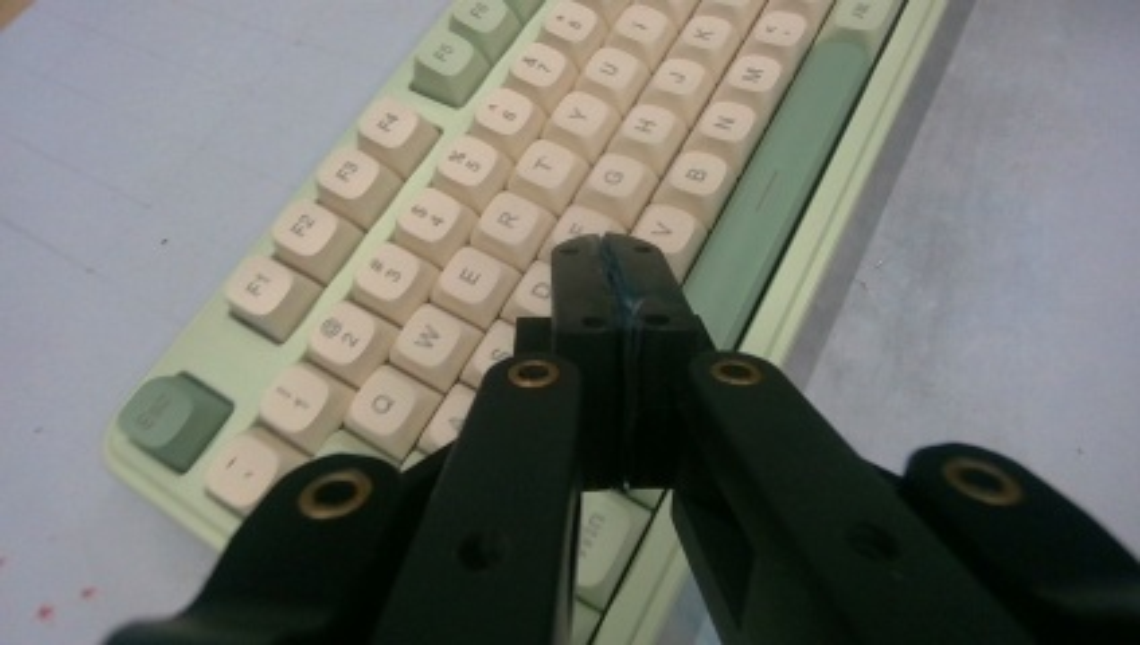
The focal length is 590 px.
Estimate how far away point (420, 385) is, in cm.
14.0
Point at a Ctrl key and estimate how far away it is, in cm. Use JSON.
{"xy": [176, 412], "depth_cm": 13.7}
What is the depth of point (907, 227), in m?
0.17
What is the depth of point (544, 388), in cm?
7.5
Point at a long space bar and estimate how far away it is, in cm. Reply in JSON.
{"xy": [743, 251], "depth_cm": 14.3}
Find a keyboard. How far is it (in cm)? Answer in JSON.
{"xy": [676, 122], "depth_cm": 16.0}
